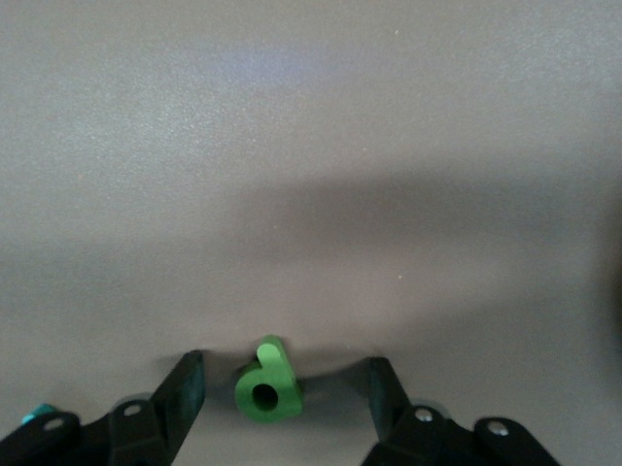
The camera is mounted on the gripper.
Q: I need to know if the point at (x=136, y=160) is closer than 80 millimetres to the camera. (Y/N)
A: N
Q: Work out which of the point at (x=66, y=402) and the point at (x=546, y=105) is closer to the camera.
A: the point at (x=546, y=105)
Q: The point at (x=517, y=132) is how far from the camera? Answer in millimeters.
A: 131 millimetres
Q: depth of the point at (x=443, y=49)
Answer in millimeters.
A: 128 millimetres
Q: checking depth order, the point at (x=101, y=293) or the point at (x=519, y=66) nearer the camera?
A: the point at (x=519, y=66)
